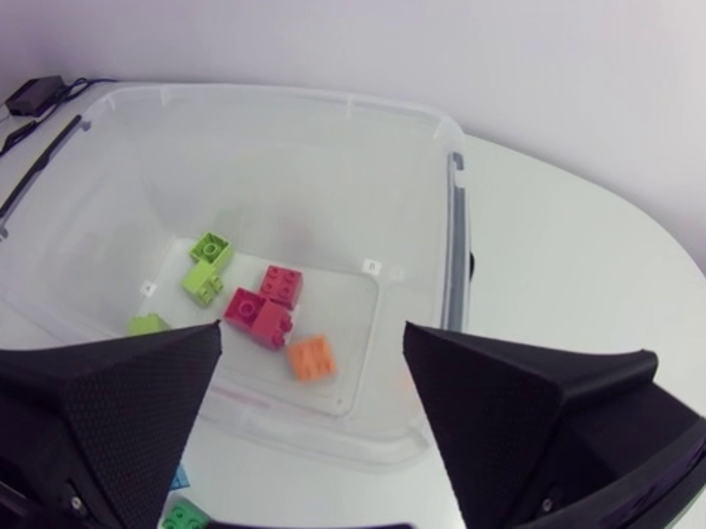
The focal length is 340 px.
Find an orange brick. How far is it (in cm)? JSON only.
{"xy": [308, 352], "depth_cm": 26.3}
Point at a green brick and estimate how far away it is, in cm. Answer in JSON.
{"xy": [213, 248], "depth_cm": 32.7}
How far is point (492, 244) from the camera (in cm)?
33.9
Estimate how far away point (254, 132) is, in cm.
22.8
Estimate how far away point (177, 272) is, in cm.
33.5
